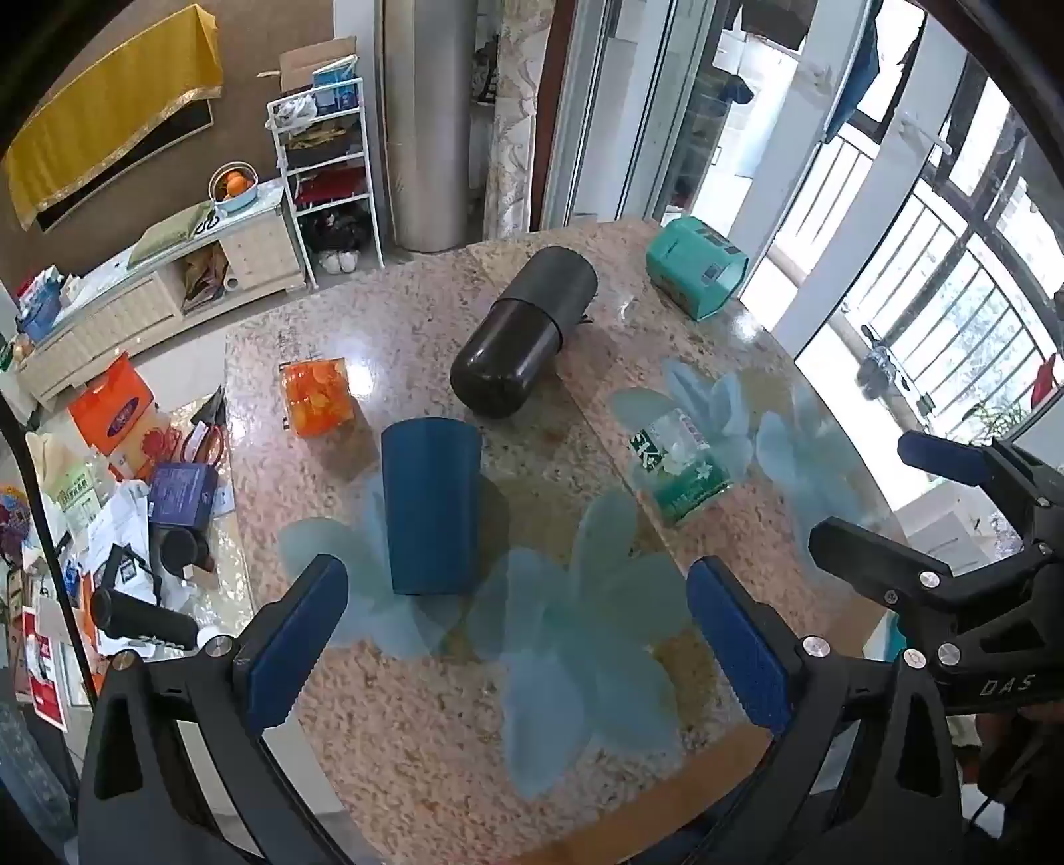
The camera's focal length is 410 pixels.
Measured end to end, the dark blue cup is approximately 116 mm.
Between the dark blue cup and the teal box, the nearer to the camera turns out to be the dark blue cup.
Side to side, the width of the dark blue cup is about 63 mm.
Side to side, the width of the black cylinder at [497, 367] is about 68 mm.
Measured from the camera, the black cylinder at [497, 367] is 313 mm away.
